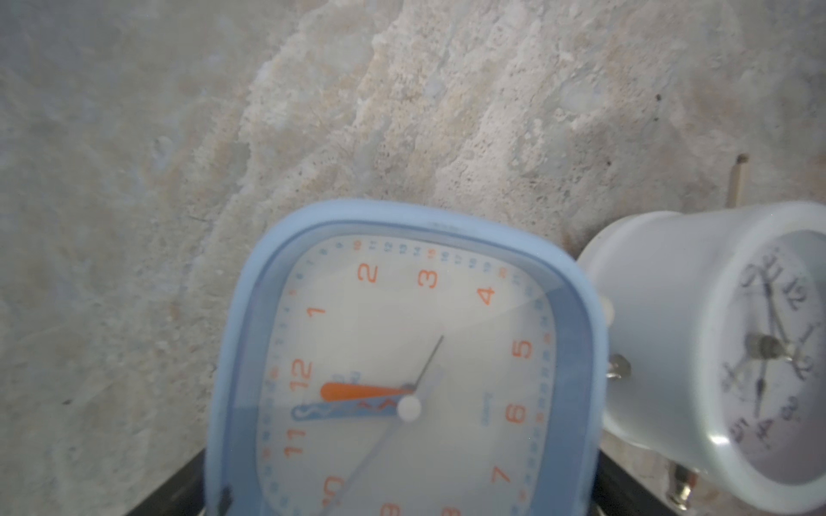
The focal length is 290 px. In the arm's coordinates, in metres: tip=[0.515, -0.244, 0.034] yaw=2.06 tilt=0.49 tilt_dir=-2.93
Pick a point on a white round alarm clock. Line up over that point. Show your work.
White round alarm clock: at (697, 357)
Where the gripper would land: (402, 405)
Offset right in the image: about 0.066 m
Offset up in the image: about 0.028 m
Image right, in the arm's axes = (cos(yaw), sin(yaw)) = (cos(2.06), sin(2.06)) = (-0.470, 0.883)
Image up, in the arm's axes = (-sin(yaw), cos(yaw)) = (-0.883, -0.470)
Move = offset right * image right + offset up * image up = 0.066 * (-0.470, 0.883) + 0.028 * (-0.883, -0.470) = (-0.056, 0.045) m
Goal = tip + move = (0.515, -0.244) + (-0.056, 0.045) = (0.459, -0.199) m
Length of the move = sqrt((-0.056)^2 + 0.045^2) = 0.072 m
Already lined up (within 0.02 m)? 0.072 >= 0.02, so no
